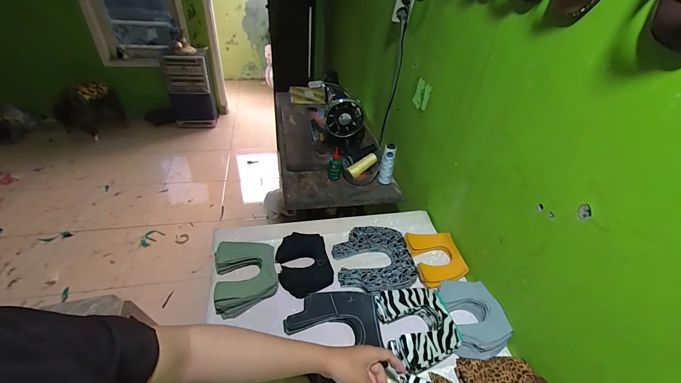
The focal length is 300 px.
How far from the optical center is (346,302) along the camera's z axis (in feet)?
2.087

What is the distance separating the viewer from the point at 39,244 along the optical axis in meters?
1.482

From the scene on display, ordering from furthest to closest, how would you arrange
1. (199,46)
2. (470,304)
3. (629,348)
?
(199,46), (470,304), (629,348)

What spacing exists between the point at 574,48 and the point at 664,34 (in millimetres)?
113

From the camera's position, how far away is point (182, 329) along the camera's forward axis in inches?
15.00

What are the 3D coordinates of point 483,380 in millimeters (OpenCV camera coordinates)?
(262, 347, 547)

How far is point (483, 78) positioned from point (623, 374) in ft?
1.830

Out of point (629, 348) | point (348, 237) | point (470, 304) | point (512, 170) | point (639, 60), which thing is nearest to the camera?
point (639, 60)

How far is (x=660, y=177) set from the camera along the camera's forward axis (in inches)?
14.07

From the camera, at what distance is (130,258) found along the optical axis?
1510mm

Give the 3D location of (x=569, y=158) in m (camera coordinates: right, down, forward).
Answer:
(0.361, -0.051, 0.469)

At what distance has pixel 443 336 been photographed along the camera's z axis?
0.575 metres

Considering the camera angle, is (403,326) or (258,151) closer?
(403,326)

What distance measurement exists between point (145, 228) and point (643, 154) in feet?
6.489

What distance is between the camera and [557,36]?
18.24 inches

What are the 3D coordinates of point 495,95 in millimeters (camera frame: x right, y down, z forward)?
(320, -199, 613)

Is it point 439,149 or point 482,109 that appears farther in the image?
point 439,149

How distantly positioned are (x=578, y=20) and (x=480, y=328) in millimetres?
563

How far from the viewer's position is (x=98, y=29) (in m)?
2.117

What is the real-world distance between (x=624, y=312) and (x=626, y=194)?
15.8 centimetres

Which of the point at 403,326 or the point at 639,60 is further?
the point at 403,326

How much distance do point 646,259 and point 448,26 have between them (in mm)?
663

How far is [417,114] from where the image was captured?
956 millimetres
